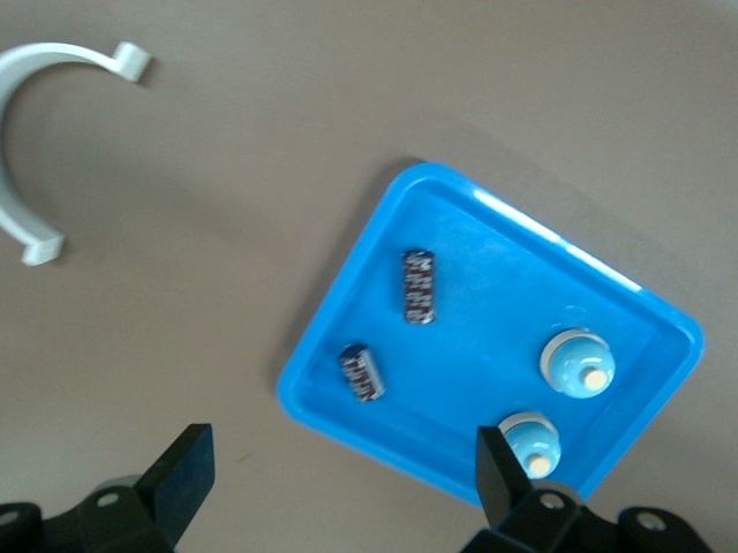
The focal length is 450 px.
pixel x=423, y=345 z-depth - 17 in
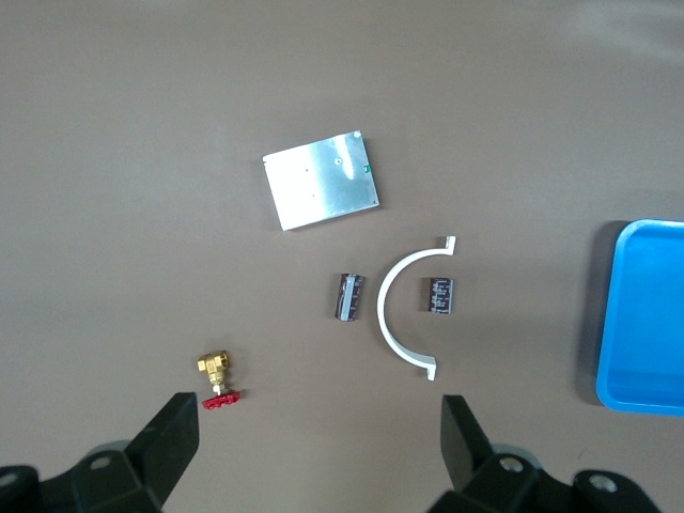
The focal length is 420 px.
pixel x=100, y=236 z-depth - 23 in
